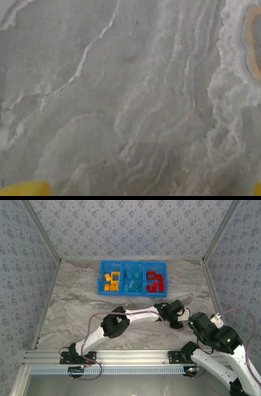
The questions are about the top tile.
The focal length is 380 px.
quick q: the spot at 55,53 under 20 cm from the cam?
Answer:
Yes
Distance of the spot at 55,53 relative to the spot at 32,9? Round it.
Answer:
It's about 2 cm.
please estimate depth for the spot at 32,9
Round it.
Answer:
Maybe 13 cm.
